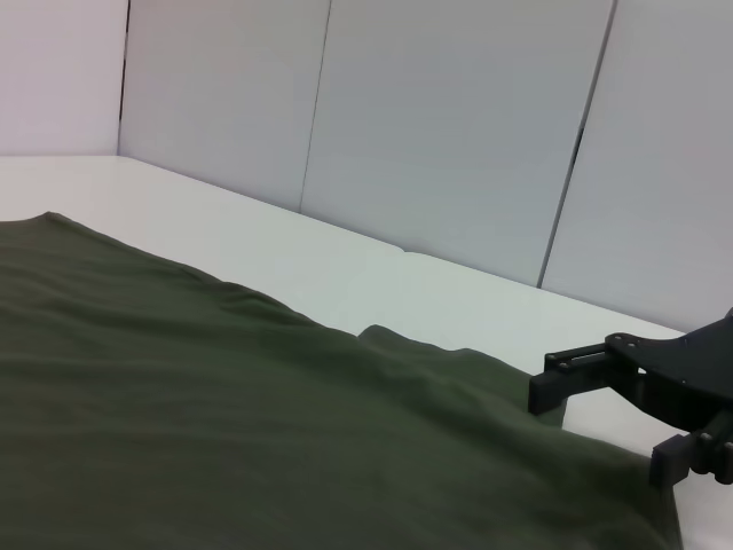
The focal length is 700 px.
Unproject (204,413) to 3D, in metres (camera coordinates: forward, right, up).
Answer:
(0.425, -0.094, -0.081)

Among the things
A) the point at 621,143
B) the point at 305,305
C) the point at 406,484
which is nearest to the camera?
the point at 406,484

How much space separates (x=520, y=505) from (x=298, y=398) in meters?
0.156

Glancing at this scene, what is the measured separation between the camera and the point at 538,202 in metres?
0.835

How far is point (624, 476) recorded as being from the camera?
42.6cm

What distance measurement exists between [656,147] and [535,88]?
0.151 metres

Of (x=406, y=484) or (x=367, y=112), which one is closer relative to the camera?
(x=406, y=484)

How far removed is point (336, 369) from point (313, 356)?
2.4 cm

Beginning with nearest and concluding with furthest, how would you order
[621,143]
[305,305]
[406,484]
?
1. [406,484]
2. [305,305]
3. [621,143]

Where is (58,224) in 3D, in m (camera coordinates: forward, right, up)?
(0.733, -0.312, 0.058)

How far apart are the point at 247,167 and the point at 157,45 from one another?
0.810 ft

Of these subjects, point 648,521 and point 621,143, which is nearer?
point 648,521

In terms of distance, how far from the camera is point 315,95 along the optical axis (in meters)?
0.967

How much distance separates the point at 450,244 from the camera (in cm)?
90.1

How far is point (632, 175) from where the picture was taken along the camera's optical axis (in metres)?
0.780

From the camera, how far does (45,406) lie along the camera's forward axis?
0.403 metres

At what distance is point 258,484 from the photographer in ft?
1.196

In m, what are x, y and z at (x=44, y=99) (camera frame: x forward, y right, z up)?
(1.033, -0.461, 0.265)

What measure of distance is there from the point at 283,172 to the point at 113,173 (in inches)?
9.89

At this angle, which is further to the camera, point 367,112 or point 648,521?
point 367,112

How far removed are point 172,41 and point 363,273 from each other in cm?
54.5

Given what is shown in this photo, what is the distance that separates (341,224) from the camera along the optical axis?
97.9cm

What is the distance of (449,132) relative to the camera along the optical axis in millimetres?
877
